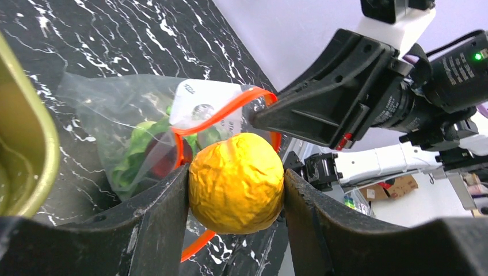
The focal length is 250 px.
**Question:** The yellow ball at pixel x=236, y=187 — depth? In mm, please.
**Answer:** 115

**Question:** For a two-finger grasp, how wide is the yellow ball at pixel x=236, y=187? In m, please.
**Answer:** 0.046

